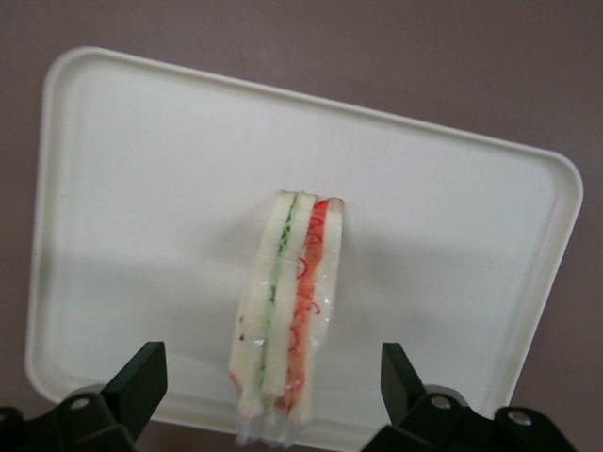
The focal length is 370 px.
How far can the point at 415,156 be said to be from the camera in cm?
26.2

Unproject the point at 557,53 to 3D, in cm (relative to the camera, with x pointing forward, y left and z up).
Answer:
(25.0, -17.4, 12.2)

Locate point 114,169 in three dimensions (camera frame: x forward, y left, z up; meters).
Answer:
(0.260, 0.136, 0.044)

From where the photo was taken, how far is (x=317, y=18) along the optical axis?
244 millimetres

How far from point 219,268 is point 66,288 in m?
0.118

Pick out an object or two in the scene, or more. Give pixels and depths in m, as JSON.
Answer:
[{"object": "tray", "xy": [141, 188], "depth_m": 0.263}, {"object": "sandwich", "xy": [287, 301], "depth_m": 0.207}]

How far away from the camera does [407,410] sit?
113 mm

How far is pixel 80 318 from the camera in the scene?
0.924ft

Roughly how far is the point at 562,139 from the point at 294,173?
0.194 metres

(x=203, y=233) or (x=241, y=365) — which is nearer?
(x=241, y=365)

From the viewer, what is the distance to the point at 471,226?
0.273 meters

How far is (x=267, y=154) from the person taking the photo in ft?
0.853

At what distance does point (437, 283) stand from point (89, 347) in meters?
0.277

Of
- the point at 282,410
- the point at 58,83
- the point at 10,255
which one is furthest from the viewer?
the point at 10,255

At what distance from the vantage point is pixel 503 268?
0.917 feet

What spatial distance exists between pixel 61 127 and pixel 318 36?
0.188m

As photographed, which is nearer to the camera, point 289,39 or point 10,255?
point 289,39

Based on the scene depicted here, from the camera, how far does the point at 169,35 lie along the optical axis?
245 mm
